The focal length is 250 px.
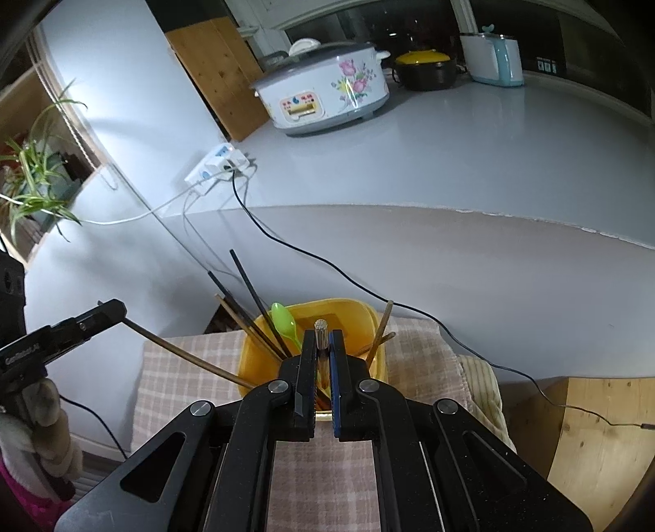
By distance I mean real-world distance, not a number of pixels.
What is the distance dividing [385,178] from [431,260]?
0.104 metres

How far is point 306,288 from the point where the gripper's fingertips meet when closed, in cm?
34.5

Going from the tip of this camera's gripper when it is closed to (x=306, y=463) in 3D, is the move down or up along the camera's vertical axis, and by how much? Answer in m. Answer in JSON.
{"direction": "down", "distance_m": 0.215}

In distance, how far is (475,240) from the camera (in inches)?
8.34

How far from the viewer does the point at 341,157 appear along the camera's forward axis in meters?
0.329

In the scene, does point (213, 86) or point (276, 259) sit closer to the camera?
point (276, 259)

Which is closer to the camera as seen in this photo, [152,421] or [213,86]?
[152,421]

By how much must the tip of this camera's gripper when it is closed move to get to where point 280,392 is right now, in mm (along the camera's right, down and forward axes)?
(-15, 2, -56)

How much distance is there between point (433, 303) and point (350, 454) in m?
0.228

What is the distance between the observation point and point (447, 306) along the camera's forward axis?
1.010 feet

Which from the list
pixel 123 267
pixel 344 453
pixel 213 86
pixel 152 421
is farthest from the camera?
pixel 213 86

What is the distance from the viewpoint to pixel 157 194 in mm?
482

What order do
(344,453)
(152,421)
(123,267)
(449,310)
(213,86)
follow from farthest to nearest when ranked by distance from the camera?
1. (213,86)
2. (123,267)
3. (152,421)
4. (449,310)
5. (344,453)

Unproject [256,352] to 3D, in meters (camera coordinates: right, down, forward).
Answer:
(-0.071, 0.088, 0.256)

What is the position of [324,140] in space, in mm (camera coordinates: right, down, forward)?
(3, -226, 395)

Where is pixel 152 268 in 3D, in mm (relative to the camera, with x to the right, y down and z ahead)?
(-409, -7, 506)

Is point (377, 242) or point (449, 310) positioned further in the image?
point (449, 310)

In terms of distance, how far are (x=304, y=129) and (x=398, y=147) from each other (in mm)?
196

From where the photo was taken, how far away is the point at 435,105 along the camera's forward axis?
1.207 feet

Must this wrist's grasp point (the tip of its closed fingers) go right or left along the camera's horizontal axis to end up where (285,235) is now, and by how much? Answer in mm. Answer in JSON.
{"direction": "left", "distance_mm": 52}

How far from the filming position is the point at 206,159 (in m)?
0.423

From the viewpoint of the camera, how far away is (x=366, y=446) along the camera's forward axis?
25.3 centimetres

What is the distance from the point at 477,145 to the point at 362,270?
0.761 feet

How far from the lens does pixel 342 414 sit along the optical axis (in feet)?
0.222

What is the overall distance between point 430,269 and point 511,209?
12.0cm

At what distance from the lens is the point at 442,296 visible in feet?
0.979

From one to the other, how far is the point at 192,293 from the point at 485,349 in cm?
68.0
